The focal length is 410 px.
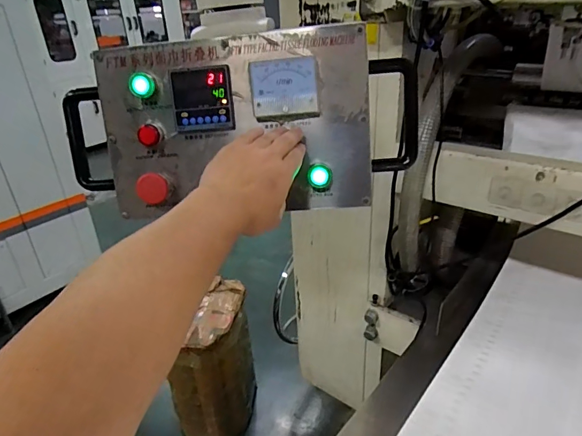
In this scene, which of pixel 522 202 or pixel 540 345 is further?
pixel 540 345

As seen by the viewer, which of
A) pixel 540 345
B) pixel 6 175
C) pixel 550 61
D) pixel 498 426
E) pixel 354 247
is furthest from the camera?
pixel 6 175

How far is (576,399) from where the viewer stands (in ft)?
2.446

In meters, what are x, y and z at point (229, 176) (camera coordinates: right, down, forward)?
(-0.058, -0.040, 0.390)

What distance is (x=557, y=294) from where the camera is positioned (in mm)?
1014

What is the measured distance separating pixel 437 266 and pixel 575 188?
1.545ft

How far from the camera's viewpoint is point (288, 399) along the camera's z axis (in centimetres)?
176.2

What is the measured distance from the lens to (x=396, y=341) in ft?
3.610

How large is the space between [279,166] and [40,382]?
28.3cm

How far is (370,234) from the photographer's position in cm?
104.2

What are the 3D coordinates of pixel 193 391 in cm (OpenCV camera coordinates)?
(-32.3, 57.8, 137.9)

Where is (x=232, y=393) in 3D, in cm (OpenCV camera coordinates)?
(-20.3, 60.9, 143.6)

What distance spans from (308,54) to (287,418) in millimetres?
1556

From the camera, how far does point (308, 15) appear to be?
89.7cm

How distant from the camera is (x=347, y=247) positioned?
43.77 inches

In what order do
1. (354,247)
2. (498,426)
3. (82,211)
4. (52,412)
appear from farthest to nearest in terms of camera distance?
(82,211), (354,247), (498,426), (52,412)

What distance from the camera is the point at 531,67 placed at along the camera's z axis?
2.827 feet

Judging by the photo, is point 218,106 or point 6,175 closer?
point 218,106

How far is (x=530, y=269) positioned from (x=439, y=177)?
44.6cm

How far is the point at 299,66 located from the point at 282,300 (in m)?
1.082

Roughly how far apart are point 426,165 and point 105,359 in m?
0.762

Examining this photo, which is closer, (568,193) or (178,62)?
(178,62)

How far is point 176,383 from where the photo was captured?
1416 millimetres
